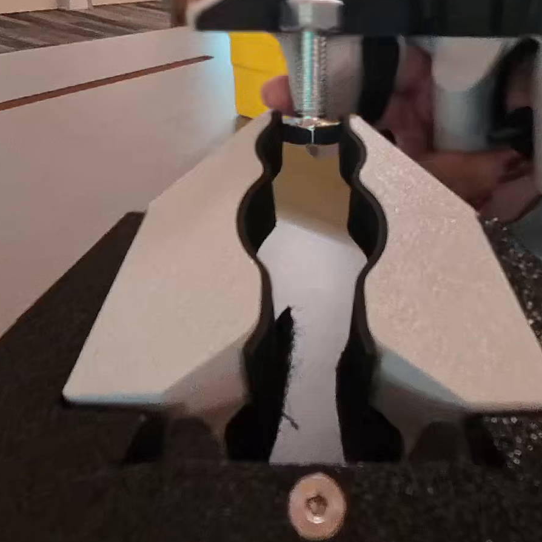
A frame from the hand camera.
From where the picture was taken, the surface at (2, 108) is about 17 in away.
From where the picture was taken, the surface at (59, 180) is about 14 in away.
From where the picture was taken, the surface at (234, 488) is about 2 in away.
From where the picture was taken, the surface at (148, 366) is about 3 in away.
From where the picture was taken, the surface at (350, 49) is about 6 in away.
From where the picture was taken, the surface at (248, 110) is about 18 in away.
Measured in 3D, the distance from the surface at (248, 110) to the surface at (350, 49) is 12 in.
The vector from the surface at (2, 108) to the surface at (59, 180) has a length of 7 in.
